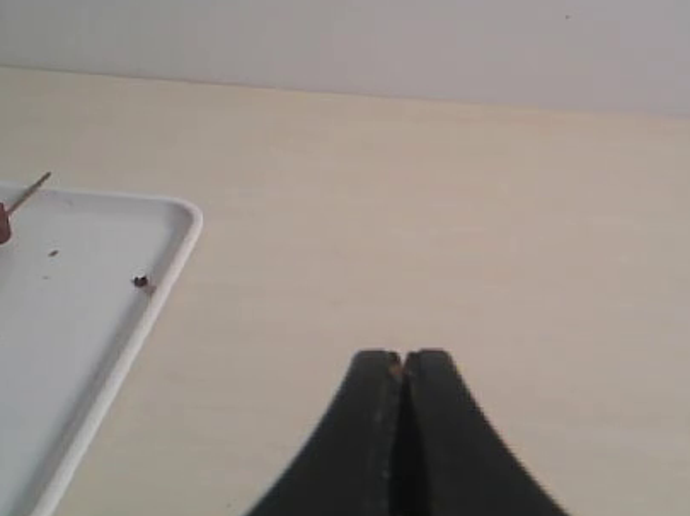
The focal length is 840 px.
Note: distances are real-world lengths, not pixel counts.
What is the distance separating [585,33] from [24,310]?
0.44m

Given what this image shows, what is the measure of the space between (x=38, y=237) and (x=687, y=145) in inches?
18.09

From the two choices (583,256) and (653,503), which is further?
(583,256)

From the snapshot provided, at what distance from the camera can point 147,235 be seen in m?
0.50

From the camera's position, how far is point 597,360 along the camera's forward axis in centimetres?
42.4

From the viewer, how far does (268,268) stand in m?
0.48

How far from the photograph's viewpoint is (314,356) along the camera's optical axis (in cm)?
42.4

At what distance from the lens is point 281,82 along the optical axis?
68.4 centimetres

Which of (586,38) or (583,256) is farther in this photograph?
(586,38)

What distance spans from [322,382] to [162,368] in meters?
0.08

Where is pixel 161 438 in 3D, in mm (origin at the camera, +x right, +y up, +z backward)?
(-79, -77, -380)

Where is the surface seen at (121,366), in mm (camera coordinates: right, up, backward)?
(-102, -49, -404)

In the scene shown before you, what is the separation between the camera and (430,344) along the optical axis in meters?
0.43

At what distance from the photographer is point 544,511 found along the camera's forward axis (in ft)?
0.26

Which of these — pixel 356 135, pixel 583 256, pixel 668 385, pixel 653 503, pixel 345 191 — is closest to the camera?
pixel 653 503

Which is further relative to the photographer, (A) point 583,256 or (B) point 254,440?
(A) point 583,256

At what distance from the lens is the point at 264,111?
65.5cm

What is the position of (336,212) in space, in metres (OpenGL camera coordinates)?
(-0.005, 0.029, -0.535)

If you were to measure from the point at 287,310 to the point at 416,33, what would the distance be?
0.956ft

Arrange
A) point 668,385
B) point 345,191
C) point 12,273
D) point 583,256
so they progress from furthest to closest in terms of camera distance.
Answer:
1. point 345,191
2. point 583,256
3. point 12,273
4. point 668,385

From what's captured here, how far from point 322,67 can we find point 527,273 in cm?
27.7

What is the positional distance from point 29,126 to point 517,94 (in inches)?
14.54

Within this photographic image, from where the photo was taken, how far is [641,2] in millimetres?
603
